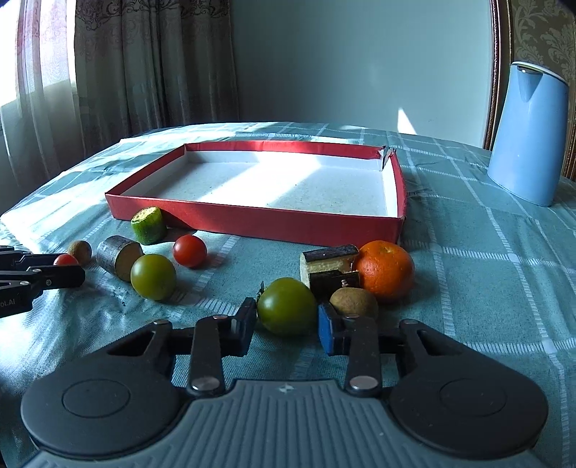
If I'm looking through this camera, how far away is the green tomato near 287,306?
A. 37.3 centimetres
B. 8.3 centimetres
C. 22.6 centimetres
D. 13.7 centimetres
D
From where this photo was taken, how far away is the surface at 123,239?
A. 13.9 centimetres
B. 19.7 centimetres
B
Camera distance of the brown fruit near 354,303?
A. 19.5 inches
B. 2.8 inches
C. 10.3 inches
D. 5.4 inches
D
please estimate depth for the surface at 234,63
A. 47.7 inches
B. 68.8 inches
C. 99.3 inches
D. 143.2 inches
A
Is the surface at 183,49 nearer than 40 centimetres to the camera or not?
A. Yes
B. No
B
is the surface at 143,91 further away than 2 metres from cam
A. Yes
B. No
B
